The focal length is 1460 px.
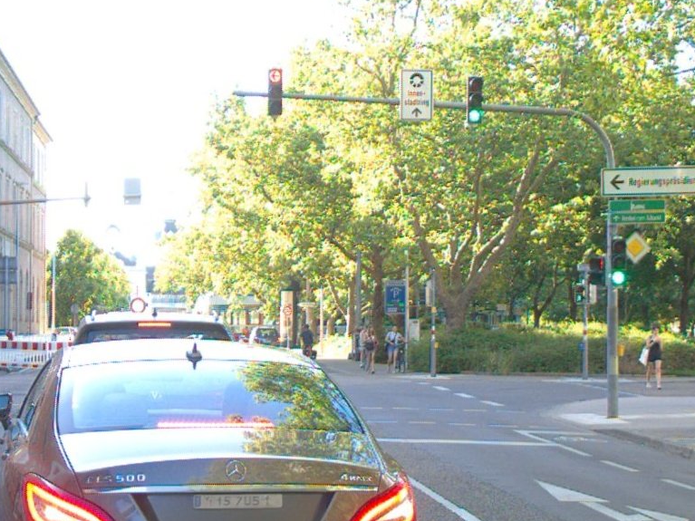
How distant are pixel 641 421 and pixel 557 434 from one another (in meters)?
3.29

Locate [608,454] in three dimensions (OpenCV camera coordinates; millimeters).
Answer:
(3423, 2446, 19630)

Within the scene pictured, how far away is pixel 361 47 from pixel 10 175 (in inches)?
1149

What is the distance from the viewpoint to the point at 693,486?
1569 cm

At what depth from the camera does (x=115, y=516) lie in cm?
559

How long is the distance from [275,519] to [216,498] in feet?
0.85

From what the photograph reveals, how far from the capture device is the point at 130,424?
19.7 feet

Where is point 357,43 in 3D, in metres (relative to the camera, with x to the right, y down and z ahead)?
(0.28, -6.80, 48.56)

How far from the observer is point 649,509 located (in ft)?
43.3

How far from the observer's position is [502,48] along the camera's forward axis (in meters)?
46.2

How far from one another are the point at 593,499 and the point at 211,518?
882 centimetres

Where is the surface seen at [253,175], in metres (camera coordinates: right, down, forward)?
(-4.72, -4.04, 73.24)

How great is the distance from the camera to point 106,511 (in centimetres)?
558

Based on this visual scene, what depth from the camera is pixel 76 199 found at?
4735 cm

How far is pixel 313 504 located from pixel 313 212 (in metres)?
61.3

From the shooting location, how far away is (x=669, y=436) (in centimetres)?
2151

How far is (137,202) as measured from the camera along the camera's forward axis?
156 ft
